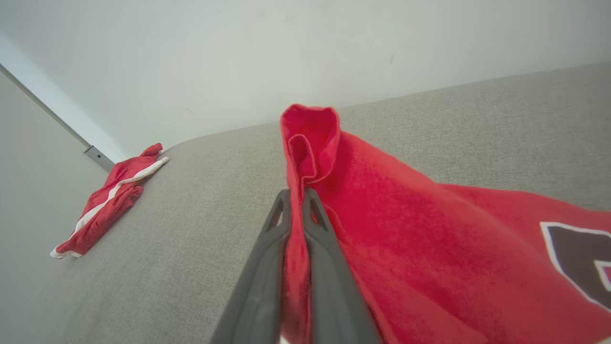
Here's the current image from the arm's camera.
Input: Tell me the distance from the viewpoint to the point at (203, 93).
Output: 0.642 m
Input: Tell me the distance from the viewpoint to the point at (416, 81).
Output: 0.448 m
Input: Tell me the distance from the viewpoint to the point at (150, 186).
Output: 0.446 m
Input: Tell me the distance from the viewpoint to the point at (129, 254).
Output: 0.312 m
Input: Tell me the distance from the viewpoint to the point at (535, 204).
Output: 0.151 m
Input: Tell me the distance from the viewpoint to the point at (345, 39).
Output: 0.437 m
